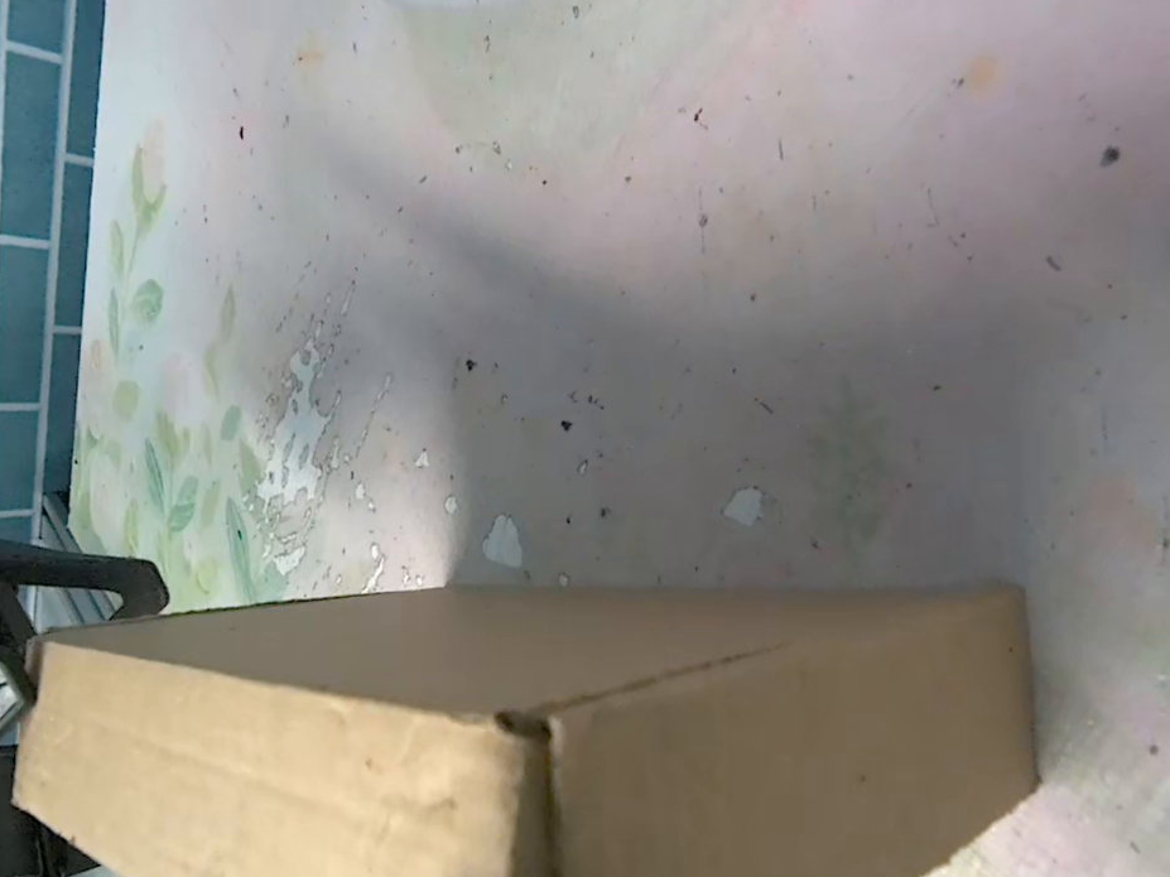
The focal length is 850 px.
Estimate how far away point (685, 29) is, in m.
0.236
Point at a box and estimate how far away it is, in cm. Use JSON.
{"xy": [543, 784], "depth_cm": 8.6}
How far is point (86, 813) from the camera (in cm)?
17.2
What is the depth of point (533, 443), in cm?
28.9
